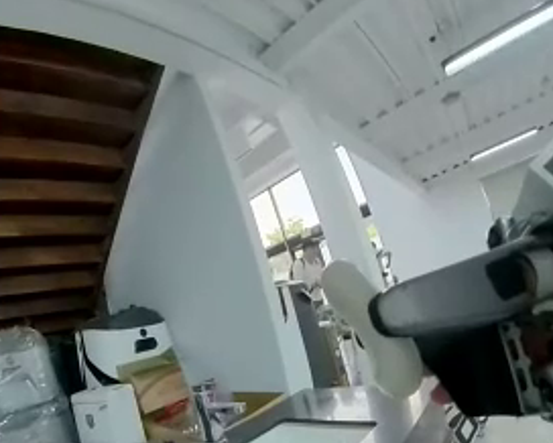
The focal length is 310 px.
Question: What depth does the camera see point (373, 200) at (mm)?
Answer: 6965 mm

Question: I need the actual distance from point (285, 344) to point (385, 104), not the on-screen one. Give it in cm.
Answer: 309.9 cm

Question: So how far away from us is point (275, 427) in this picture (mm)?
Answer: 787 mm

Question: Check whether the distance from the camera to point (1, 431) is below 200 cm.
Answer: yes

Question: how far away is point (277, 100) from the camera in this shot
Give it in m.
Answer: 2.469 m

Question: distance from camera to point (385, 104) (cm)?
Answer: 363.0 cm

